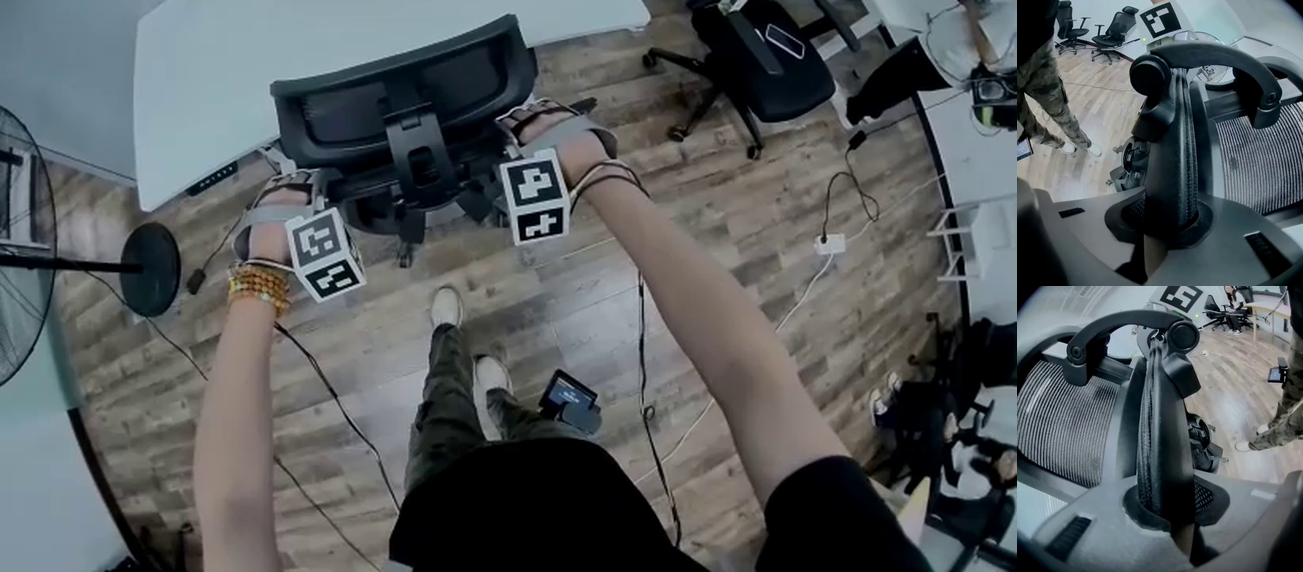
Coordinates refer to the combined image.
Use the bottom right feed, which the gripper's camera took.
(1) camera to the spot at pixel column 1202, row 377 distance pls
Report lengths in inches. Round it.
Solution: around 45 in
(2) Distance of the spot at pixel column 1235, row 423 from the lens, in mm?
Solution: around 711 mm
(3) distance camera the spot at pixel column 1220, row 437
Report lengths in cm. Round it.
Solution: around 81 cm
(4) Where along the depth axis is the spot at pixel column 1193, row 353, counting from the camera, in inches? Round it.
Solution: around 55 in
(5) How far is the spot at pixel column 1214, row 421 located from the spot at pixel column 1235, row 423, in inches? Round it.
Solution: around 10 in
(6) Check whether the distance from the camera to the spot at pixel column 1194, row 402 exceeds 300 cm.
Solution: no
